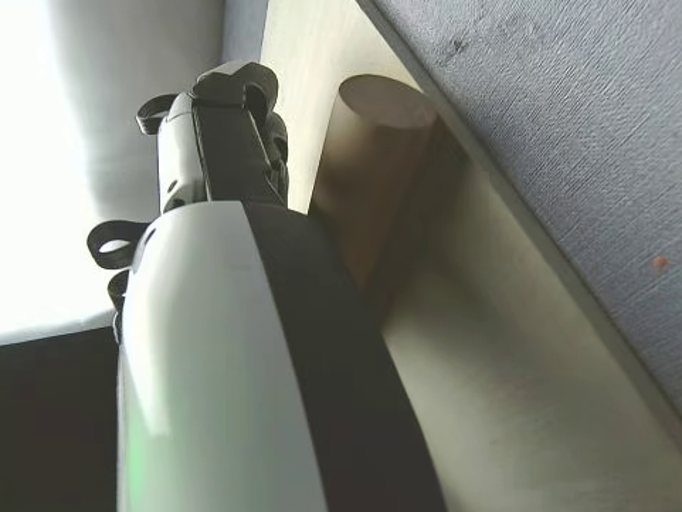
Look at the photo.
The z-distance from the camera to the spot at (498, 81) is 11.1 centimetres.
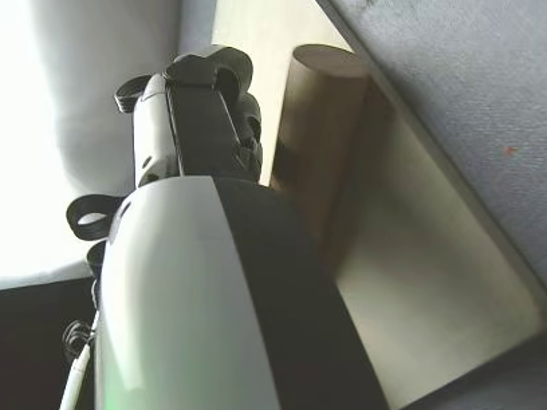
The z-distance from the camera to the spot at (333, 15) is 16.3 centimetres.
